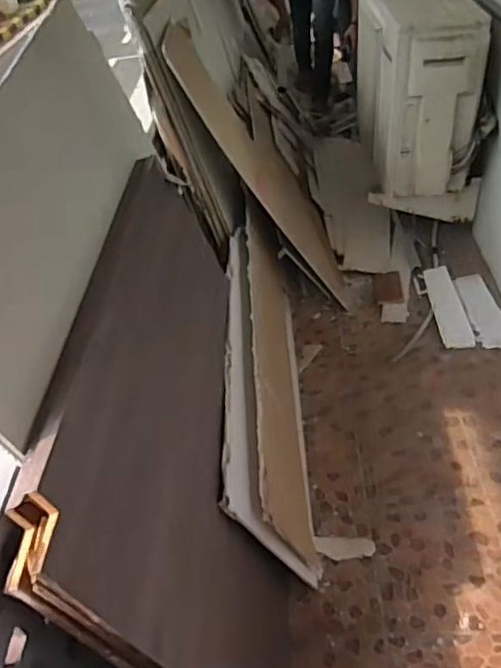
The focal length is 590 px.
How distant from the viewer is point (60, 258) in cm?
129.0

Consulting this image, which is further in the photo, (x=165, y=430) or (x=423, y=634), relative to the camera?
(x=423, y=634)

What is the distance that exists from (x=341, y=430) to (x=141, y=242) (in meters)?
0.959

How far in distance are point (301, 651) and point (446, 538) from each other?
50.0cm

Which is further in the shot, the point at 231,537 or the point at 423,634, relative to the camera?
the point at 423,634

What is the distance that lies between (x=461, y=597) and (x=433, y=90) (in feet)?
5.483

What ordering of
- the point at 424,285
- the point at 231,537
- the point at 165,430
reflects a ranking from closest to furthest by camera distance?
1. the point at 165,430
2. the point at 231,537
3. the point at 424,285

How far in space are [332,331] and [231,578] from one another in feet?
4.116

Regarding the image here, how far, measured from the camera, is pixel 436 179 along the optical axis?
2386mm

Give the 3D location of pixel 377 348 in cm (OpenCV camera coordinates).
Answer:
(47.9, 5.2, 224.7)

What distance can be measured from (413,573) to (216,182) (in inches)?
54.54

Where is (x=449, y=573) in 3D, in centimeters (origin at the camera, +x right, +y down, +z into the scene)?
(52.0, 62.6, 157.5)

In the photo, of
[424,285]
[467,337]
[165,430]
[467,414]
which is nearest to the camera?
[165,430]

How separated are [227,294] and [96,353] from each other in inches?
32.39

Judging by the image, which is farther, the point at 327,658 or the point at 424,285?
the point at 424,285

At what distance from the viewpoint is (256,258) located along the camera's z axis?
2.090m

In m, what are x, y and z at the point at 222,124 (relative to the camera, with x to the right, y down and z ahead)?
(-0.108, -0.794, 2.228)

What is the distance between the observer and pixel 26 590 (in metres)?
0.799

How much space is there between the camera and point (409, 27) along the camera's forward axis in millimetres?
2020

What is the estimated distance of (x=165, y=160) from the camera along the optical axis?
1.982 meters

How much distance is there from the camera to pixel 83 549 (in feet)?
2.825

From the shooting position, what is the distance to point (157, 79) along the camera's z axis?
180.4 cm

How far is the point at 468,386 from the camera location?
6.632 feet
